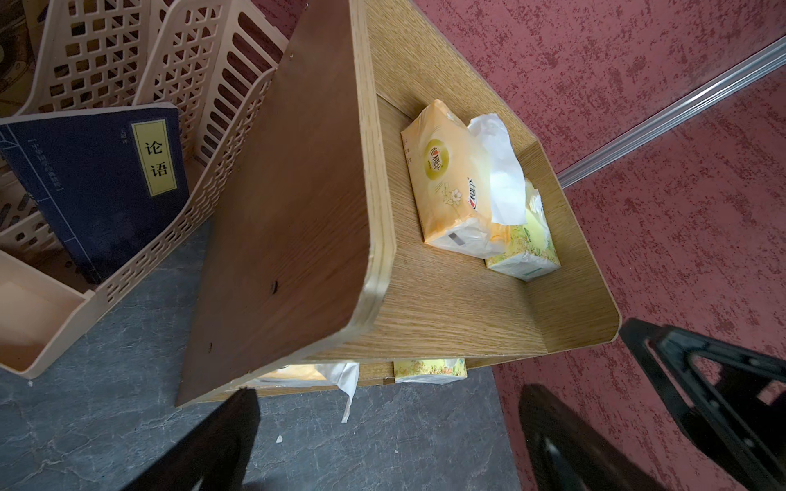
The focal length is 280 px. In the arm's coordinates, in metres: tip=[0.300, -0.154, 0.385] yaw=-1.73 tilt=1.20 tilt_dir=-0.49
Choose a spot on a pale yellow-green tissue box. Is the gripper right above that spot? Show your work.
Pale yellow-green tissue box: at (416, 370)
Going straight down, the gripper lands at: (188, 434)
Gap right in the image ≈ 0.172 m
Gap up in the image ≈ 0.056 m
Image right, in the arm's axes = (cos(yaw), sin(yaw)) = (cos(-1.73), sin(-1.73)) = (-0.159, -0.987)
Image up, in the arm's axes = (-sin(yaw), cos(yaw)) = (0.987, -0.159)
Move = gap right · image right + gap up · image up = 0.172 · (-0.159, -0.987) + 0.056 · (0.987, -0.159) = (0.028, -0.179) m
New position = tip + move = (0.300, -0.154) + (0.028, -0.179) = (0.328, -0.333) m
Distance to move = √(0.028² + (-0.179)²) = 0.181 m
Lined up (within 0.02 m)? 0.181 ≥ 0.02, so no
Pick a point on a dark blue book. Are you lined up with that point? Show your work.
Dark blue book: at (96, 162)
Going straight down, the gripper lands at: (188, 434)
Gap right in the image ≈ -0.175 m
Gap up in the image ≈ 0.204 m
Image right, in the arm's axes = (cos(yaw), sin(yaw)) = (cos(-1.73), sin(-1.73)) = (-0.159, -0.987)
Image up, in the arm's axes = (-sin(yaw), cos(yaw)) = (0.987, -0.159)
Move = gap right · image right + gap up · image up = -0.175 · (-0.159, -0.987) + 0.204 · (0.987, -0.159) = (0.229, 0.140) m
New position = tip + move = (0.300, -0.154) + (0.229, 0.140) = (0.529, -0.014) m
Distance to move = √(0.229² + 0.140²) = 0.268 m
Lined up (within 0.02 m)? 0.268 ≥ 0.02, so no
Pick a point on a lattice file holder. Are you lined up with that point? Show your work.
Lattice file holder: at (214, 55)
Going straight down, the gripper lands at: (188, 434)
Gap right in the image ≈ -0.134 m (measured parallel to the ground, though from here the point appears right of the landing spot)
Gap up in the image ≈ 0.348 m
Image right, in the arm's axes = (cos(yaw), sin(yaw)) = (cos(-1.73), sin(-1.73)) = (-0.159, -0.987)
Image up, in the arm's axes = (-sin(yaw), cos(yaw)) = (0.987, -0.159)
Move = gap right · image right + gap up · image up = -0.134 · (-0.159, -0.987) + 0.348 · (0.987, -0.159) = (0.365, 0.077) m
New position = tip + move = (0.300, -0.154) + (0.365, 0.077) = (0.665, -0.077) m
Distance to move = √(0.365² + 0.077²) = 0.373 m
Lined up (within 0.02 m)? 0.373 ≥ 0.02, so no
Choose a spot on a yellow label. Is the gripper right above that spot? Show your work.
Yellow label: at (151, 138)
Going straight down, the gripper lands at: (188, 434)
Gap right in the image ≈ -0.149 m
Gap up in the image ≈ 0.247 m
Image right, in the arm's axes = (cos(yaw), sin(yaw)) = (cos(-1.73), sin(-1.73)) = (-0.159, -0.987)
Image up, in the arm's axes = (-sin(yaw), cos(yaw)) = (0.987, -0.159)
Move = gap right · image right + gap up · image up = -0.149 · (-0.159, -0.987) + 0.247 · (0.987, -0.159) = (0.267, 0.108) m
New position = tip + move = (0.300, -0.154) + (0.267, 0.108) = (0.567, -0.046) m
Distance to move = √(0.267² + 0.108²) = 0.288 m
Lined up (within 0.02 m)? 0.288 ≥ 0.02, so no
